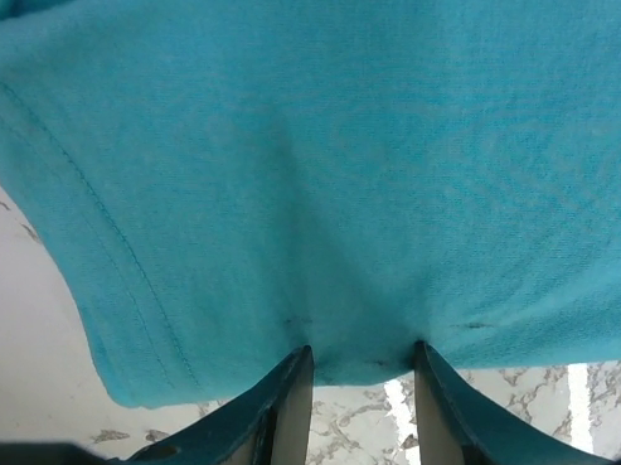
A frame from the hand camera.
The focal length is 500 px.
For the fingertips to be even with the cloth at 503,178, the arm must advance 0.018 m.
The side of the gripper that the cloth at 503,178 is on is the right.
